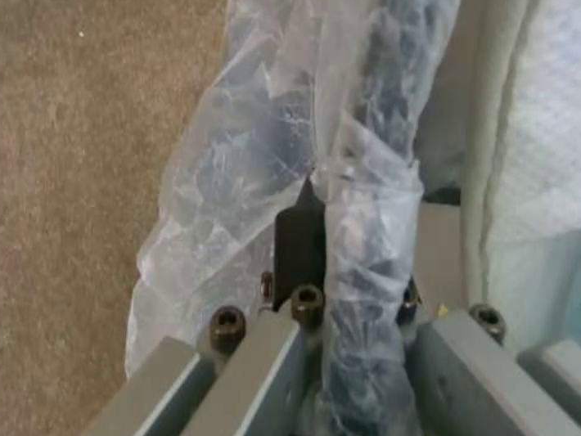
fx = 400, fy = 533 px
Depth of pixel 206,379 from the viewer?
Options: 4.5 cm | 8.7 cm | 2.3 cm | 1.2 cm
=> 8.7 cm
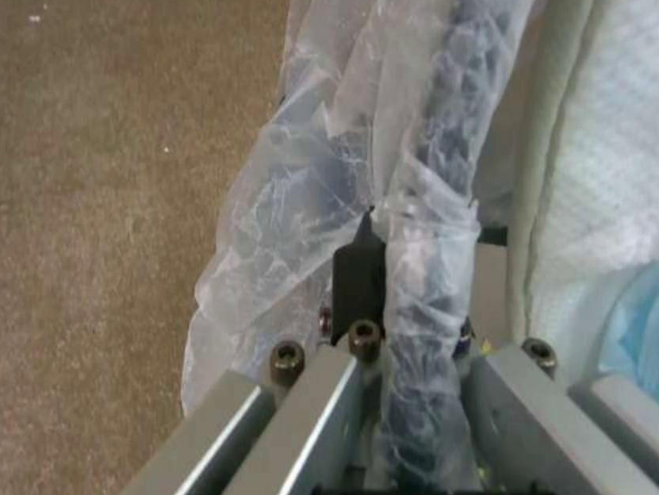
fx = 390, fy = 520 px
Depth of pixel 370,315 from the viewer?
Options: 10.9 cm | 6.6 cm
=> 10.9 cm
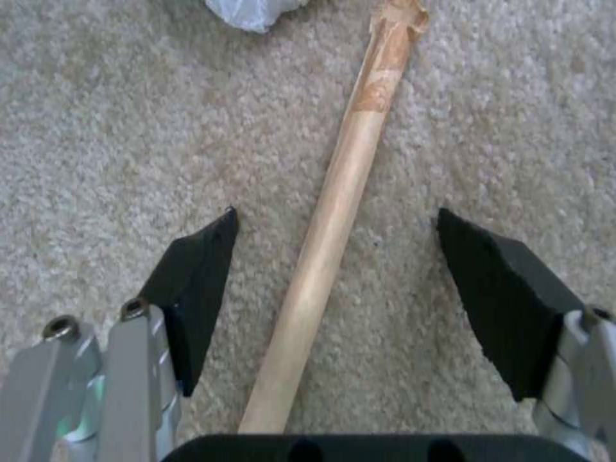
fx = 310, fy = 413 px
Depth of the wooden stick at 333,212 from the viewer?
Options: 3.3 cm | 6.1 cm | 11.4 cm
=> 11.4 cm
